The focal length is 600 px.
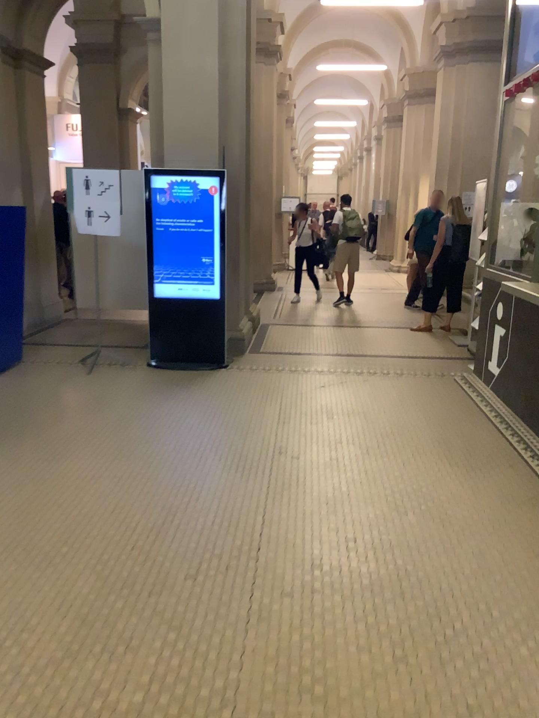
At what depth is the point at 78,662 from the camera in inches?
77.1

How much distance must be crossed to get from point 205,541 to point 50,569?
2.13 ft

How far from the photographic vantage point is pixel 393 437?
3.89m

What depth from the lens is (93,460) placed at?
3490 millimetres

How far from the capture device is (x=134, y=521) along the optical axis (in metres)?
2.83

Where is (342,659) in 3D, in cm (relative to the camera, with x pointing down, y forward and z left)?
(102, 199, -25)

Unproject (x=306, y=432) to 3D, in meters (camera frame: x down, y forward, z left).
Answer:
(0.53, 3.95, -0.25)

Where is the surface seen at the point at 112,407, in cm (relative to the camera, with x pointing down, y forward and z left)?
(40, 434, 113)

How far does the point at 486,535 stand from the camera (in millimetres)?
2771

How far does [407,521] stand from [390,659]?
939mm

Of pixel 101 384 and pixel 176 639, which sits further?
pixel 101 384

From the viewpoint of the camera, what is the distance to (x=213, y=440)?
3.80m

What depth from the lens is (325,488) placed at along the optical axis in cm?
320

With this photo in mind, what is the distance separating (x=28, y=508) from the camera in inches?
116

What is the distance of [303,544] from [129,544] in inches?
30.3

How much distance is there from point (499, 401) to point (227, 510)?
248 centimetres

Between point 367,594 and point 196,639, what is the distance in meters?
0.69

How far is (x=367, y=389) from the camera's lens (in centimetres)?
474

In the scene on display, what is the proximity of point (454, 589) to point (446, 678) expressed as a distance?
0.50 m
